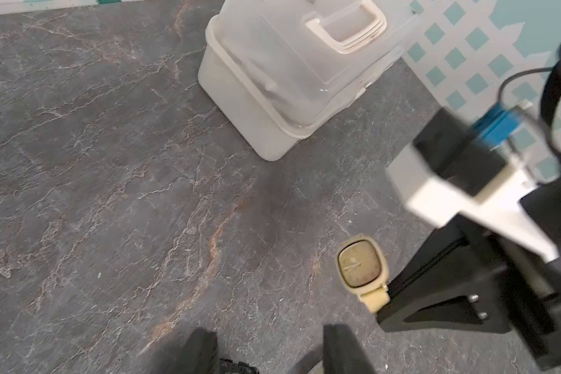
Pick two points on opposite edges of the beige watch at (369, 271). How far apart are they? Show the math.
True span ~ 3.3 cm
Edge pixels: (345, 285), (386, 262)
Apparent span = sqrt((386 - 345)**2 + (285 - 262)**2) = 47 px
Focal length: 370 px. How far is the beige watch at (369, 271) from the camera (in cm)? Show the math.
Distance from the camera = focal length * true span / apparent span = 370 * 3.3 / 47 = 26.0 cm
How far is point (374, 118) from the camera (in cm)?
57.2
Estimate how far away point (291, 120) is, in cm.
38.0
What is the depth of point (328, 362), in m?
0.09
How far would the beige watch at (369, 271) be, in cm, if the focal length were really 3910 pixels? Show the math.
Distance from the camera = focal length * true span / apparent span = 3910 * 3.3 / 47 = 274.5 cm
